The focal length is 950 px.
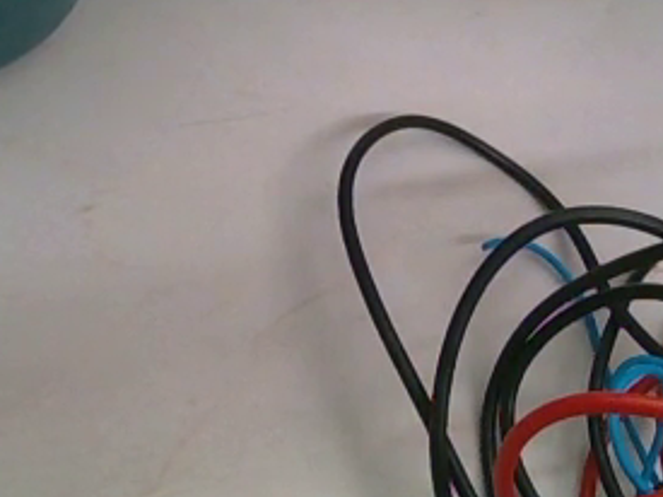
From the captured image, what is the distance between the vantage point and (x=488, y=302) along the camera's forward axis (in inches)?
8.35

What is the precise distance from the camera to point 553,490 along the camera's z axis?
19.8cm

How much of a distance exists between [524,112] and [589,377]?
6.9 centimetres

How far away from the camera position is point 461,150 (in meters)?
0.227

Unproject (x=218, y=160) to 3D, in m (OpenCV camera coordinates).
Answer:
(-0.025, -0.019, 0.208)

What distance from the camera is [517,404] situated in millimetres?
204

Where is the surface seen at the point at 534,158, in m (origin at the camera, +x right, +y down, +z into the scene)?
(0.050, -0.023, 0.232)

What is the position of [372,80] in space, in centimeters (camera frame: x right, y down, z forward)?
(1.0, -4.1, 22.8)

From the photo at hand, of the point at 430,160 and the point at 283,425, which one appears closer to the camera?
the point at 283,425

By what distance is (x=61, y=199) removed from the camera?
19.4 centimetres

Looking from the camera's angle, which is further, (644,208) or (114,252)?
(644,208)

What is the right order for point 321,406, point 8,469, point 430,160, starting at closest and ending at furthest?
point 8,469
point 321,406
point 430,160

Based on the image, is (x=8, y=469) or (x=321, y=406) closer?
(x=8, y=469)

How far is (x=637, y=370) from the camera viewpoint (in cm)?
19.8

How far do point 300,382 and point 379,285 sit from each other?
2.9 cm

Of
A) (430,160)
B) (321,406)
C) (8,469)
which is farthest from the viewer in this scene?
(430,160)

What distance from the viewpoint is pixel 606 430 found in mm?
201

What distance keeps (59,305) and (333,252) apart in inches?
2.27

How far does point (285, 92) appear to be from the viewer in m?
0.219

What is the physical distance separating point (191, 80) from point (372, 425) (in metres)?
0.086

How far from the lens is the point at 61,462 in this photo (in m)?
0.174

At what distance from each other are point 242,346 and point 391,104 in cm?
7.1

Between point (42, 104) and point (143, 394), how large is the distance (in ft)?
0.216
